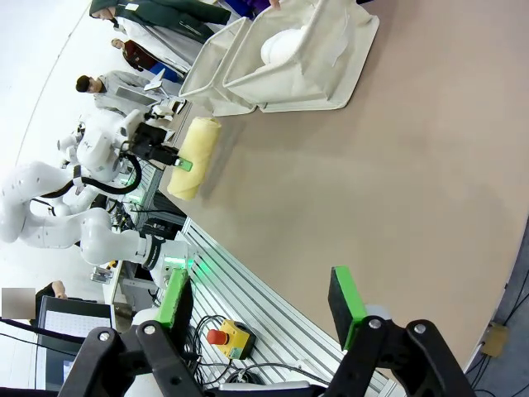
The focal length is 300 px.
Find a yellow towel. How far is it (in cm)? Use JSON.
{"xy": [199, 144], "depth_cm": 74.3}
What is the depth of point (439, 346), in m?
0.08
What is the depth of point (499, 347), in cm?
74.1
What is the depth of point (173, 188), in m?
0.77
